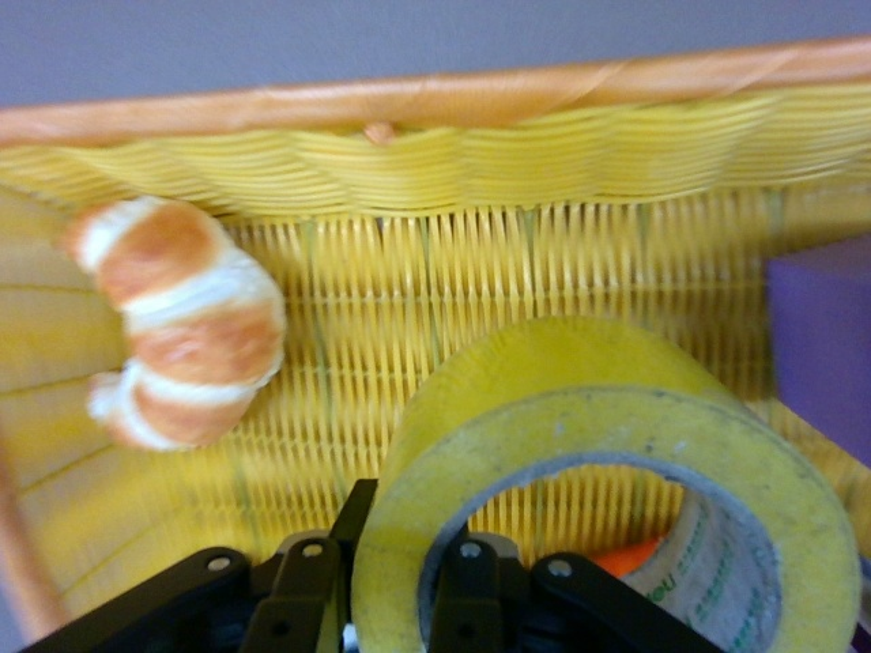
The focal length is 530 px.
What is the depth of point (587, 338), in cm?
12.4
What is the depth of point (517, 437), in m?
0.10
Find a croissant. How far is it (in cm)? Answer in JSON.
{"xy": [200, 306], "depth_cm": 17.7}
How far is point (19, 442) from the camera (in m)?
0.20
